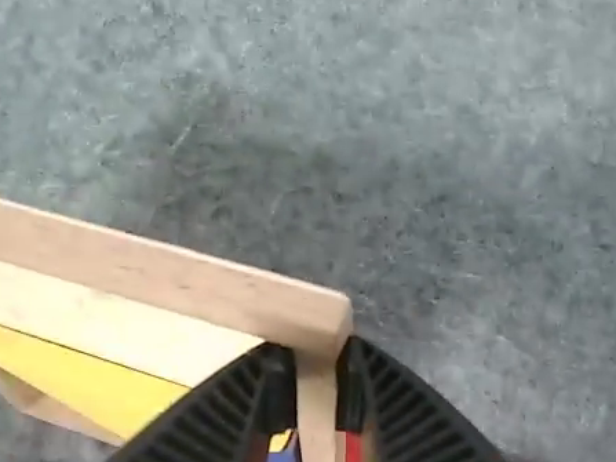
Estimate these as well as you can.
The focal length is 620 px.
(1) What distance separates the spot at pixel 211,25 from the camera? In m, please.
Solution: Maybe 0.243 m.
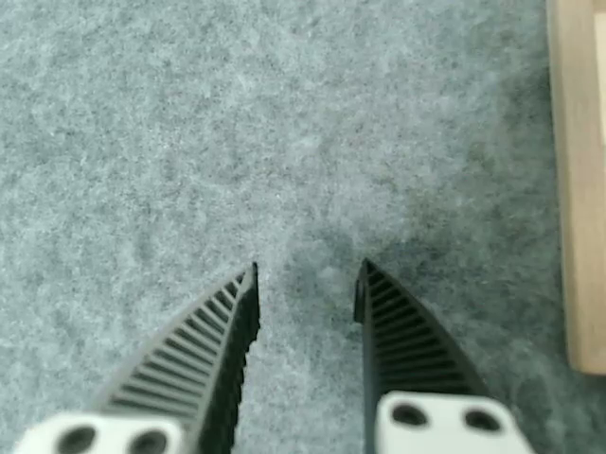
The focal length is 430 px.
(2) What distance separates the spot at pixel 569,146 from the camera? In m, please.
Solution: Maybe 0.118 m.
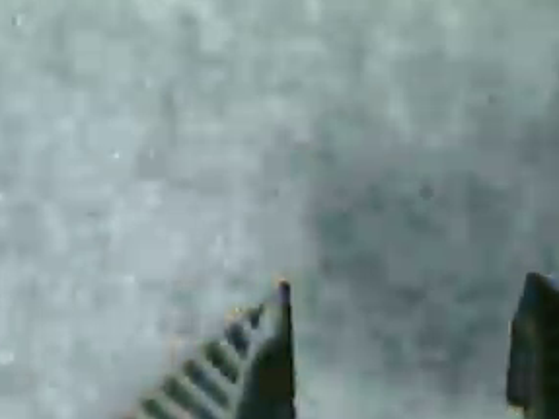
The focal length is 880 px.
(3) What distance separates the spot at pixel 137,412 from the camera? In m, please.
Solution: Maybe 0.100 m.
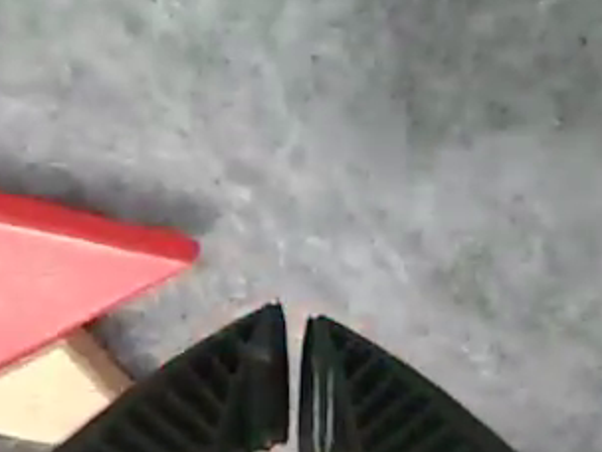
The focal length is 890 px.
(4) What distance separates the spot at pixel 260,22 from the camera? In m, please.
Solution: Maybe 0.136 m.
